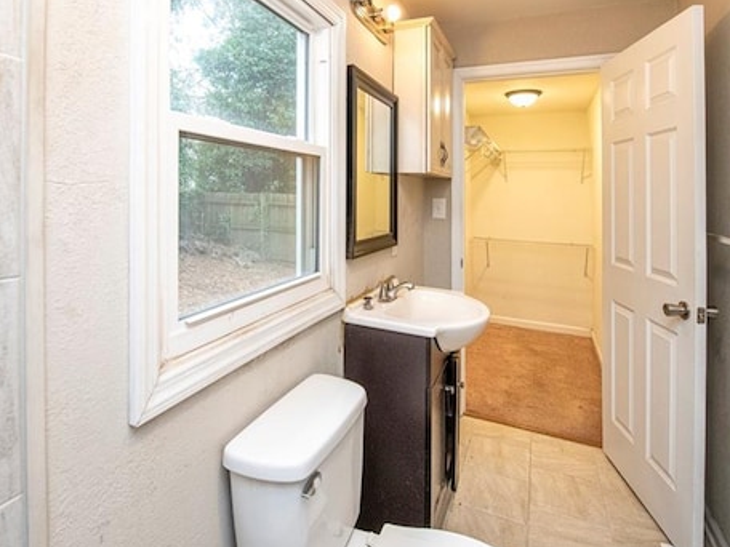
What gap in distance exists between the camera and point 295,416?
1.12m

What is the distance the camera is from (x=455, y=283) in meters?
2.81

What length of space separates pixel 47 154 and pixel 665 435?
2.27m

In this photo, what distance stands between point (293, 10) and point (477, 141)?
3.27m

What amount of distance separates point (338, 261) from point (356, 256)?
15 centimetres

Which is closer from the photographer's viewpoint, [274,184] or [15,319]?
[15,319]

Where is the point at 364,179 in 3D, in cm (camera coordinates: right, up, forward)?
(-1, 38, 184)

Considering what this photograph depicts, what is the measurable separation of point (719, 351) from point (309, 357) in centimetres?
161

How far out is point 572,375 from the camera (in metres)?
3.71

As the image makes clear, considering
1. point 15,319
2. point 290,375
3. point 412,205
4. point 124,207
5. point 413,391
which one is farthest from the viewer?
point 412,205

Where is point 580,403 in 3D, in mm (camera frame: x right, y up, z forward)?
(1398, -852, 3182)

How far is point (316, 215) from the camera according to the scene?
151 centimetres

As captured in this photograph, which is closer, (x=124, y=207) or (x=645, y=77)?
(x=124, y=207)

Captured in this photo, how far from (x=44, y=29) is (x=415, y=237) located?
2201 millimetres

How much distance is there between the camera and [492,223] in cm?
521

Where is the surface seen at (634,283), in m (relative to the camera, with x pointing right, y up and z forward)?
(1.18, -0.04, 2.15)

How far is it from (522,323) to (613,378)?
277 centimetres

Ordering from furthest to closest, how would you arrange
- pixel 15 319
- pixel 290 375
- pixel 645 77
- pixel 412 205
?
pixel 412 205 > pixel 645 77 > pixel 290 375 > pixel 15 319

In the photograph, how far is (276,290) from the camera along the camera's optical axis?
127cm

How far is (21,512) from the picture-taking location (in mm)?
578

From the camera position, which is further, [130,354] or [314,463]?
[314,463]

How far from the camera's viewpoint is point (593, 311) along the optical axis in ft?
15.3

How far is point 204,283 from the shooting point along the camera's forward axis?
40.8 inches
